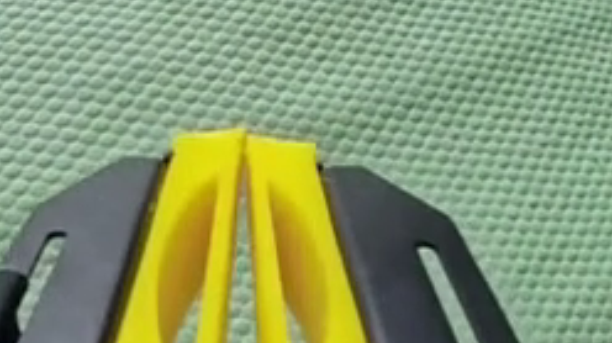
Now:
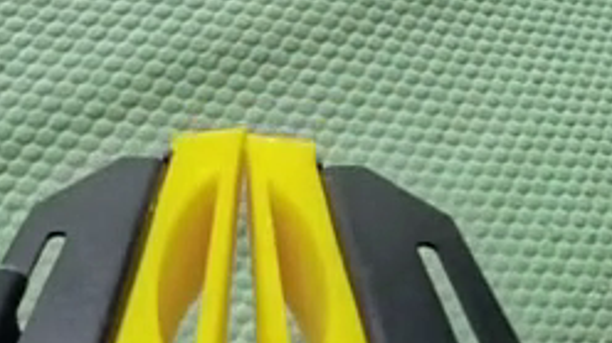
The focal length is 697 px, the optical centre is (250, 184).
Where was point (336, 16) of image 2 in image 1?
hidden
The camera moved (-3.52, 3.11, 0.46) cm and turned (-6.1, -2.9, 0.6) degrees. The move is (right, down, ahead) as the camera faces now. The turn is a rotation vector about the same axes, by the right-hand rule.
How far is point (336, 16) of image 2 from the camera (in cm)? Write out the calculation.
In image 1: hidden, so can't triangulate
Estimated depth ≈ 28.8 cm
